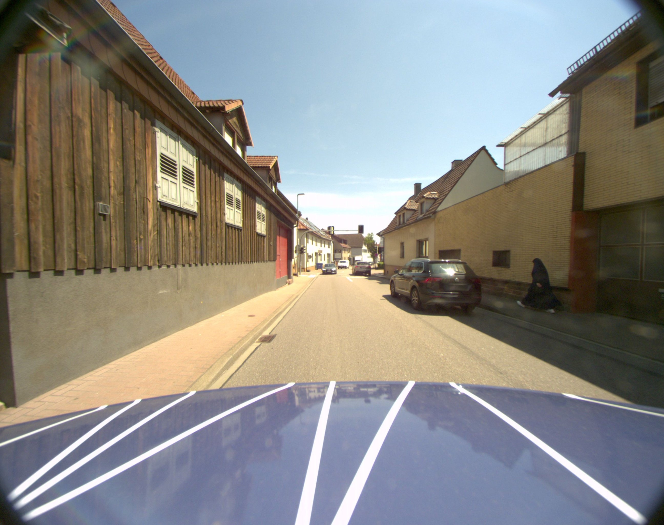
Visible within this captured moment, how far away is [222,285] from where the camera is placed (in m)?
6.44

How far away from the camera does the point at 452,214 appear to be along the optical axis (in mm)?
12717

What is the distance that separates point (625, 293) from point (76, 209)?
423 inches

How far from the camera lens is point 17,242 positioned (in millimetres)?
2284

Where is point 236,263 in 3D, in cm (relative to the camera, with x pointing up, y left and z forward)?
(4, 301, 724)

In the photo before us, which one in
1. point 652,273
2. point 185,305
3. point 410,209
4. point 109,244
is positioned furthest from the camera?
point 410,209

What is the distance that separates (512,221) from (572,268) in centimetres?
277

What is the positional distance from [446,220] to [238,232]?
37.1 ft

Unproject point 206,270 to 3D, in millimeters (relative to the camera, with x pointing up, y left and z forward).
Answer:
(-124, 3091, 5694)

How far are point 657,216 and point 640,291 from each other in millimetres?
1716

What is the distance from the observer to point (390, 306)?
8687 millimetres

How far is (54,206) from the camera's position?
8.48 feet

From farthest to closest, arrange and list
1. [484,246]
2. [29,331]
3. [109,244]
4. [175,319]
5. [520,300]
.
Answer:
[484,246]
[520,300]
[175,319]
[109,244]
[29,331]

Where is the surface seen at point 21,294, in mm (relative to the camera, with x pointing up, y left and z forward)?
(-296, 3110, 2323)

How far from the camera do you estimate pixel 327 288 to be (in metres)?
14.5

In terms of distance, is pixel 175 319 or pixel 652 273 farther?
pixel 652 273

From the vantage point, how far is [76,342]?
9.31ft

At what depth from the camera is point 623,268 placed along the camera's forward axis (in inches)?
233

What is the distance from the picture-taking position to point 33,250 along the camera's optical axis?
2.41 metres

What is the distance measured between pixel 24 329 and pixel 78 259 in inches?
33.8

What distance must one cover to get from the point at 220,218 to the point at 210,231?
61 cm

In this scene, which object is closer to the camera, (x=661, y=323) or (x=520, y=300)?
(x=661, y=323)

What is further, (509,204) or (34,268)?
(509,204)
